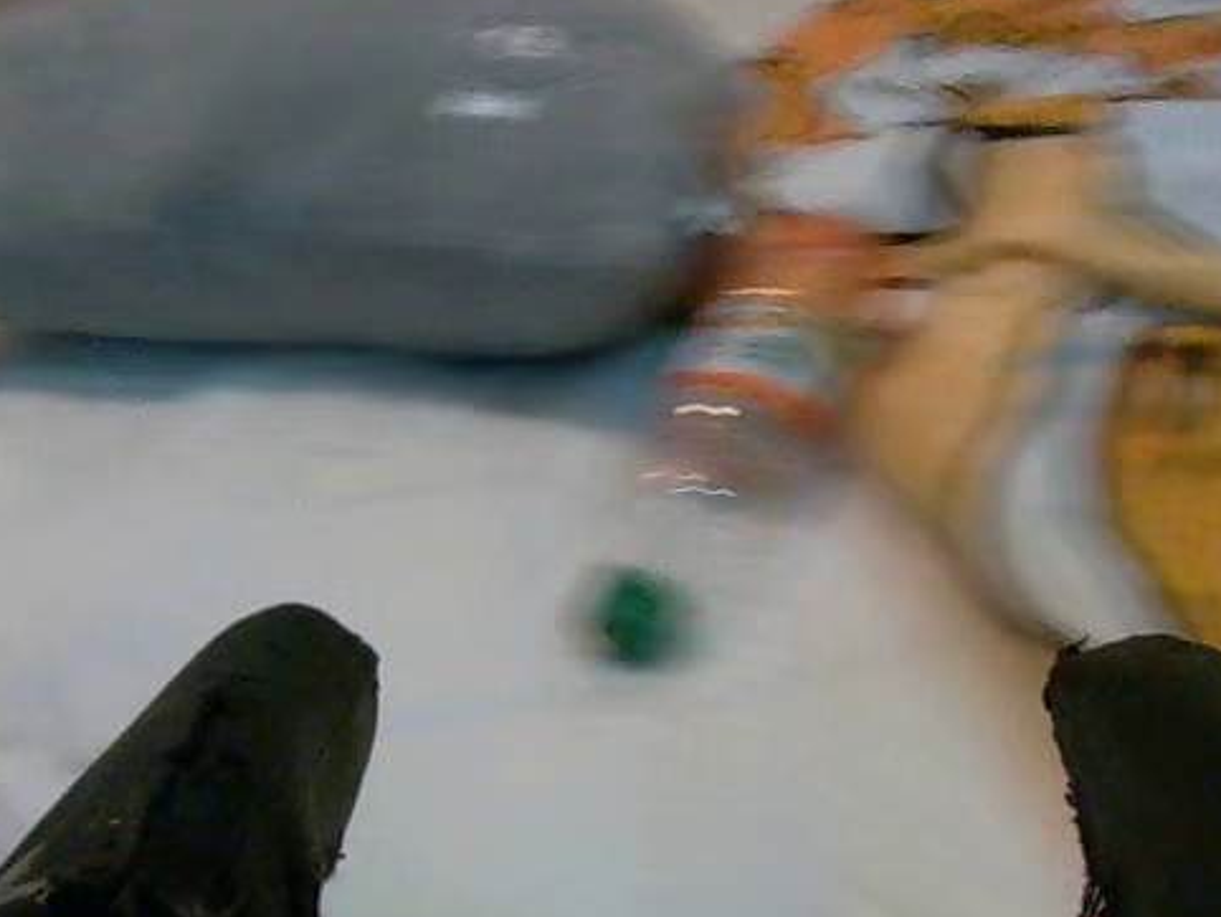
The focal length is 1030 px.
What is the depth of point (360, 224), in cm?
38.5
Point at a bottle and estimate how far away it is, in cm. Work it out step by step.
Pixel: (763, 366)
Edge pixels: (660, 416), (818, 470)
Size in pixels = sqrt((818 - 660)^2 + (470 - 416)^2) = 167 px
Physical size: about 5.9 cm
Distance = focal length * physical size / size in pixels = 1030 * 5.9 / 167 = 36.4 cm
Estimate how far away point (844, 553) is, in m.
0.335
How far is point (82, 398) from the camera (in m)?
0.482
